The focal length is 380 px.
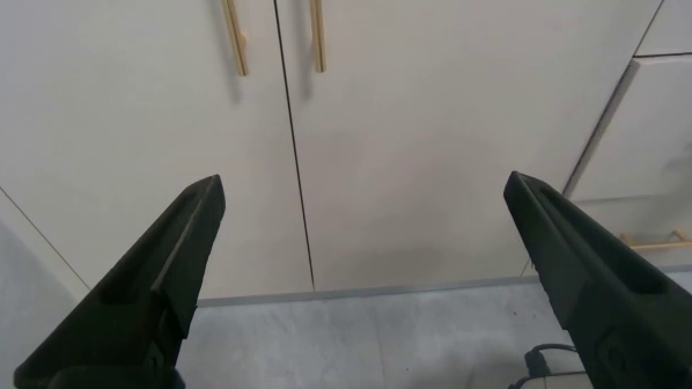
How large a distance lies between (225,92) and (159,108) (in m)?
0.081

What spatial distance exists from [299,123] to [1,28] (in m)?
0.306

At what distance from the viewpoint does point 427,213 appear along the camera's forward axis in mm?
588

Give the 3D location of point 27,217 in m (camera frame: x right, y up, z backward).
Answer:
(-0.468, -0.033, -0.533)

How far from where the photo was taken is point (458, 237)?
25.07 inches

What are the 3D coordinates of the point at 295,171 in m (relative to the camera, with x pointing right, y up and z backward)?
(-0.068, 0.030, -0.506)

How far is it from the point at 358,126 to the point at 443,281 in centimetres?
41.1

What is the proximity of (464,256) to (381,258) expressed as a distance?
0.153 m

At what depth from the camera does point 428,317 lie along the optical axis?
77.2 centimetres

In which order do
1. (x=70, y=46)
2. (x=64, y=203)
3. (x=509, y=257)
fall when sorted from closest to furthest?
(x=70, y=46)
(x=64, y=203)
(x=509, y=257)

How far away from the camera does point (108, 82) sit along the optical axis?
404mm

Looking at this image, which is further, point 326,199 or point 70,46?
point 326,199

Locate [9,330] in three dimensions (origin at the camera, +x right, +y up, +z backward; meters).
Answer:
(-0.503, -0.203, -0.538)

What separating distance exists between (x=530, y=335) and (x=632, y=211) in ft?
0.997

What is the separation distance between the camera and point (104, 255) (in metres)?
0.600

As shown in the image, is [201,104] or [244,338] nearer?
[201,104]

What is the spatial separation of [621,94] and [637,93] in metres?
0.018

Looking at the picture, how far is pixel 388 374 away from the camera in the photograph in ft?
2.304

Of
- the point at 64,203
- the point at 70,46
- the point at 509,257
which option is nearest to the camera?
the point at 70,46

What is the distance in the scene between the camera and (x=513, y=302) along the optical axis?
796mm

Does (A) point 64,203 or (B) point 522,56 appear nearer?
(B) point 522,56

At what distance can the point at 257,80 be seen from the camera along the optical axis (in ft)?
1.361

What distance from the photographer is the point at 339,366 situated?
712 mm
